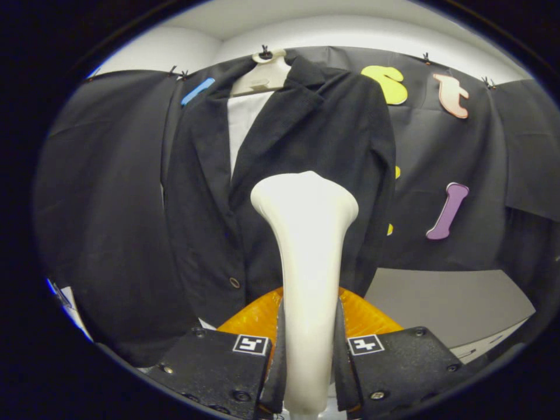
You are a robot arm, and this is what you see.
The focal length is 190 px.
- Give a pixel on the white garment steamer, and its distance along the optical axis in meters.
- column 305, row 233, 0.121 m
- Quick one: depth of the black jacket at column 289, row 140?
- 0.235 m
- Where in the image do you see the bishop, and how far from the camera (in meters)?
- no bishop visible
